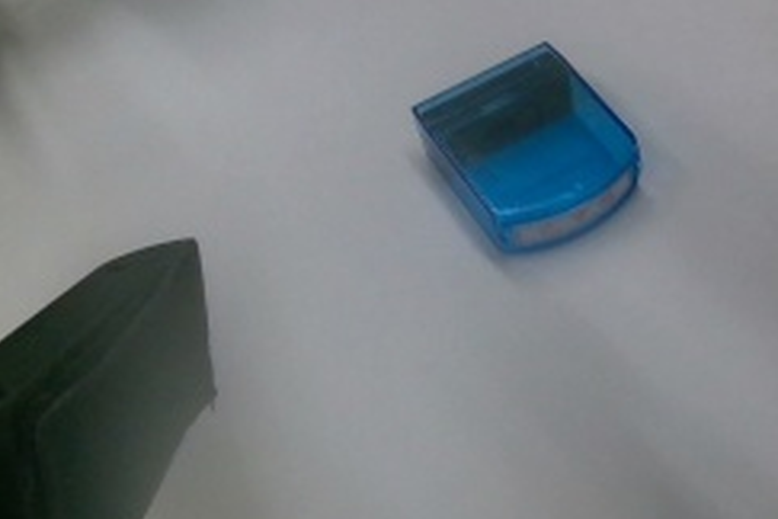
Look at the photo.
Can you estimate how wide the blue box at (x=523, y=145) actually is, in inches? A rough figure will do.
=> 2
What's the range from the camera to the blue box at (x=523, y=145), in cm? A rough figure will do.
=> 20
